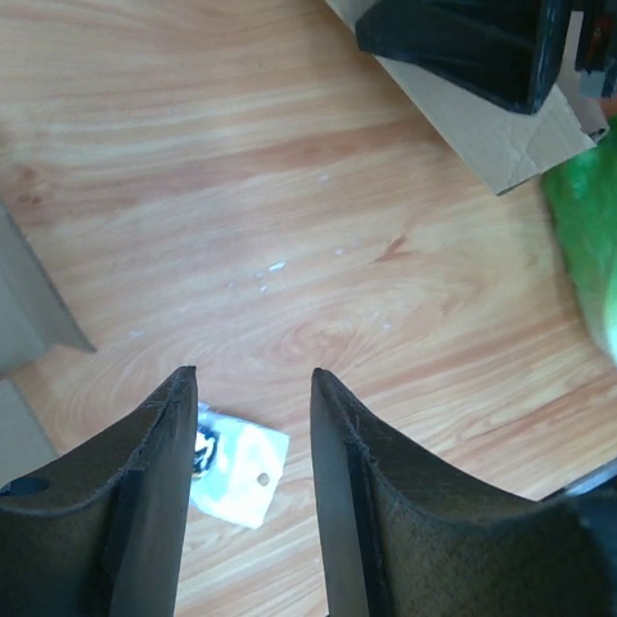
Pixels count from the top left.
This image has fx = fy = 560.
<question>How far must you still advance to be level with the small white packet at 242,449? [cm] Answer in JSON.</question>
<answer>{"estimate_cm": 4.4}</answer>
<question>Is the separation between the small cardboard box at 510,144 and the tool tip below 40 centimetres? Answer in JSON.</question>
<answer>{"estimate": true}</answer>
